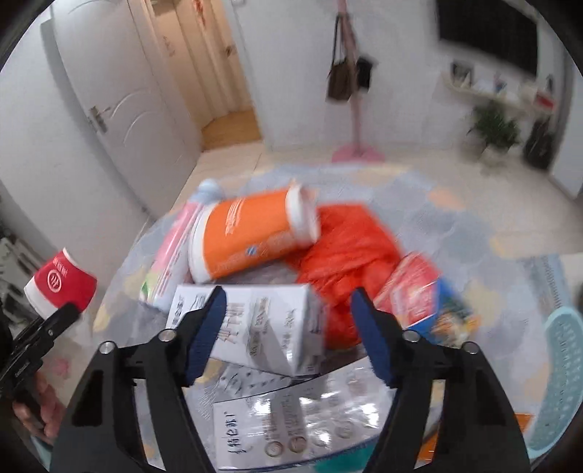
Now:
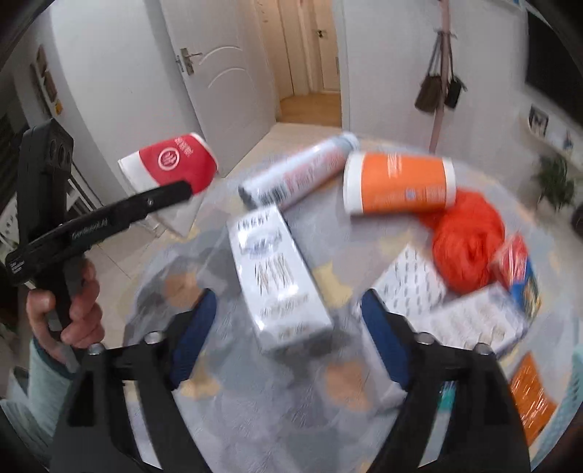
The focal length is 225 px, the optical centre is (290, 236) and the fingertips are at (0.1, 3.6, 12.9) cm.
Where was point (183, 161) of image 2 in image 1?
[63, 282]
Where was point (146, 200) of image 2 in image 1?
[48, 332]
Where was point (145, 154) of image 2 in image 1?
[38, 279]
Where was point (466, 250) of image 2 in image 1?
[332, 301]
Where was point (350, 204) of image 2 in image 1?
[197, 278]
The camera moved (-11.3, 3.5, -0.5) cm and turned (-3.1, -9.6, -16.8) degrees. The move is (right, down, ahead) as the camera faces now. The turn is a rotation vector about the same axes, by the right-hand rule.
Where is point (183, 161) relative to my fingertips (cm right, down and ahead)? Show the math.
Same point in image 1: (63, 282)
Lens distortion: too large to triangulate
Estimated depth ~ 16.8 cm
Right of the camera ~ -9.2 cm
Down from the camera ~ -6.4 cm
From the fingertips = (right, down, depth) - fingertips = (-9.2, -6.4, 16.8) - (0.1, 3.6, 12.9) = (-9.3, -10.0, 3.9) cm
Is that point where the fingertips would close? no
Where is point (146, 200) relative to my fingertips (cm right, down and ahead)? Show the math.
Same point in image 1: (48, 332)
Lens distortion: too large to triangulate
Estimated depth ~ 13.6 cm
Right of the camera ~ -10.4 cm
Down from the camera ~ -2.6 cm
From the fingertips = (right, down, depth) - fingertips = (-10.4, -2.6, 13.6) - (0.1, 3.6, 12.9) = (-10.5, -6.2, 0.7) cm
Is that point where the fingertips would close? no
